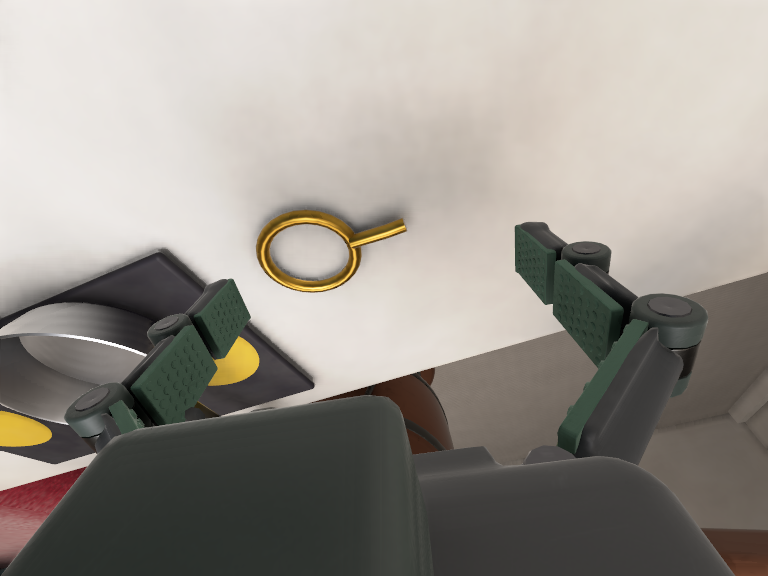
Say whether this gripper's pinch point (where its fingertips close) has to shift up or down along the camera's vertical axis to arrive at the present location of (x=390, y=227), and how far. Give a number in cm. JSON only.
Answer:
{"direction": "up", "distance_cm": 3.5}

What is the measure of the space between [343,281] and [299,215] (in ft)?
0.22

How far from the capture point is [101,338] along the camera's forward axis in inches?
9.25

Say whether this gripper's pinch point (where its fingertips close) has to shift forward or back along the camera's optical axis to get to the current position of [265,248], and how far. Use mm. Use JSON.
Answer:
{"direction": "forward", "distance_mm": 73}

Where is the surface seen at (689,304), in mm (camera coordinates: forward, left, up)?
(90, -80, -4)

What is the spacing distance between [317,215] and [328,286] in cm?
6.7

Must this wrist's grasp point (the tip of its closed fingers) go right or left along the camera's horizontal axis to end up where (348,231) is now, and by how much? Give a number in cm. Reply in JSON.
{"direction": "left", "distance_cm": 2.0}

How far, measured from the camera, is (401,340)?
35.9cm

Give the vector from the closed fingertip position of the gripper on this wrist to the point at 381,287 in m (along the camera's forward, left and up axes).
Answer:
(0.127, -0.003, -0.007)

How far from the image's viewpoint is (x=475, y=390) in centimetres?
208.7

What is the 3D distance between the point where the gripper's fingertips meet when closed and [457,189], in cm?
10.5

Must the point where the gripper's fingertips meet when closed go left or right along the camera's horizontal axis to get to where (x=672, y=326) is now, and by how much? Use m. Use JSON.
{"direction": "right", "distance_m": 0.077}

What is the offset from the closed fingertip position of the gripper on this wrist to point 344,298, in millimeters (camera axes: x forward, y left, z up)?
(132, 30, -16)

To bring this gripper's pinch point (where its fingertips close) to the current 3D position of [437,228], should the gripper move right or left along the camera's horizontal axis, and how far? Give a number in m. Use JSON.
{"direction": "right", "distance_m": 0.045}

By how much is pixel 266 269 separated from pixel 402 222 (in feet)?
0.35

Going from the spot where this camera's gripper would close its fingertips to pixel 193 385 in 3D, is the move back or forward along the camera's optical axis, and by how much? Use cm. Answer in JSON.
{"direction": "back", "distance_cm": 4.0}

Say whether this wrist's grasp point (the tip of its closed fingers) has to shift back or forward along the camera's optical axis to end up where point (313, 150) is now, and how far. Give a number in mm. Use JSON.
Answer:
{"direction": "forward", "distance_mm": 36}

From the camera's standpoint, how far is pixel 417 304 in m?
0.32

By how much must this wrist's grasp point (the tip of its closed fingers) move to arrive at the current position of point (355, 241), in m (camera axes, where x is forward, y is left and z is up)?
(0.072, 0.015, 0.026)

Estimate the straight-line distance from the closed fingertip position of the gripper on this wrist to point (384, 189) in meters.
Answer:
0.08
